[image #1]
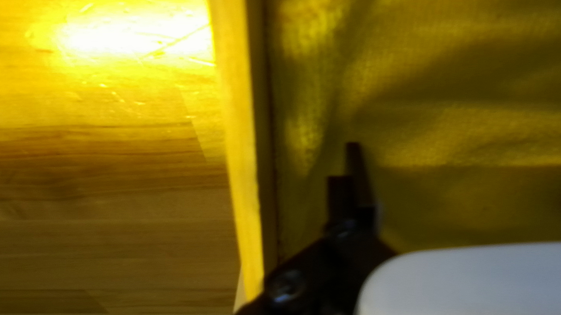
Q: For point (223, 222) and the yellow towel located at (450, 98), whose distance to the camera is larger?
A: Farther: point (223, 222)
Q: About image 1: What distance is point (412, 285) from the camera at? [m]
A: That's 0.069 metres.
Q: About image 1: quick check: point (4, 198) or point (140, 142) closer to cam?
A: Point (140, 142), by the look of it.
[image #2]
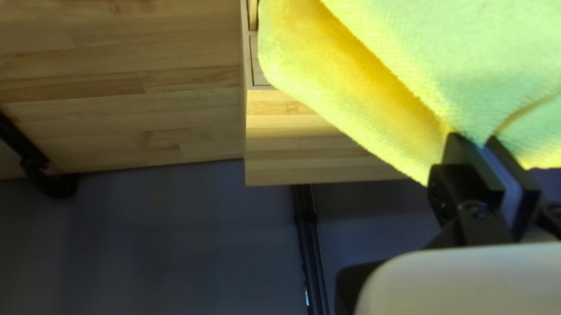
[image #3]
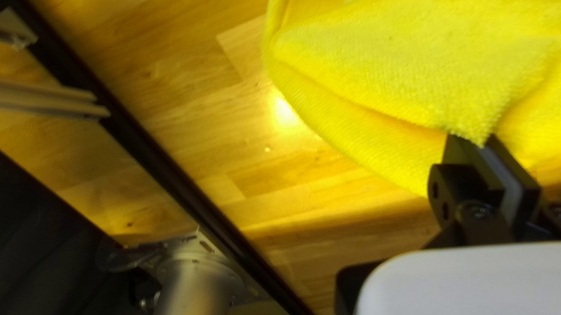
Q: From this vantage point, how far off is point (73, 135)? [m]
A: It's roughly 0.432 metres from the lens.
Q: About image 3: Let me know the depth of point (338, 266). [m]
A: It's 0.540 metres away.
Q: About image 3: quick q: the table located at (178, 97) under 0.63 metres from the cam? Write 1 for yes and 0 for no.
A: 1
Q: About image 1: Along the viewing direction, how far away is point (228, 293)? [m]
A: Looks like 0.307 metres.
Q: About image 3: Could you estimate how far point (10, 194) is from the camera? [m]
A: Its depth is about 0.601 metres.
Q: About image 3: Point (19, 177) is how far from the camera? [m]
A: It's roughly 0.585 metres from the lens.
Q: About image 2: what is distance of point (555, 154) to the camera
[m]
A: Depth: 0.132 metres.
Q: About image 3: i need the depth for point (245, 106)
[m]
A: Point (245, 106) sits about 0.379 metres away.
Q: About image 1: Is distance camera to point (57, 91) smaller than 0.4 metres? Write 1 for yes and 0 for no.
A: 1
